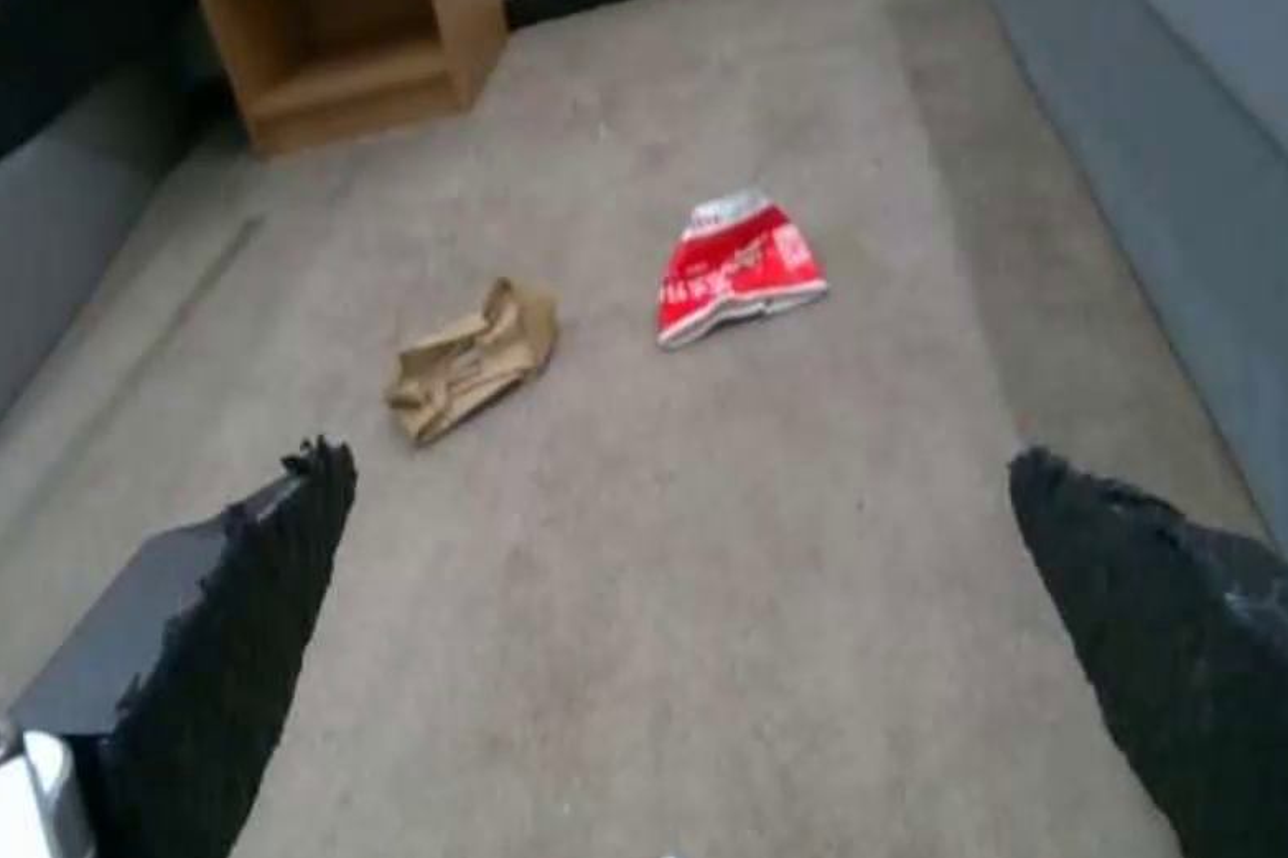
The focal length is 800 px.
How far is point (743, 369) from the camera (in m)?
0.728
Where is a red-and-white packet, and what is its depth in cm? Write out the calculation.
Position in the image: (745, 262)
Opposite edges: (661, 285), (803, 236)
Apparent size = √((803 - 661)² + (285 - 236)²) = 150 px
Actual size ≈ 14.6 cm
Depth = focal length × actual size / apparent size = 800 × 14.6 / 150 = 77.9 cm
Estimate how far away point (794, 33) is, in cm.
121.9
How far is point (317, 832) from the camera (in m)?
0.522
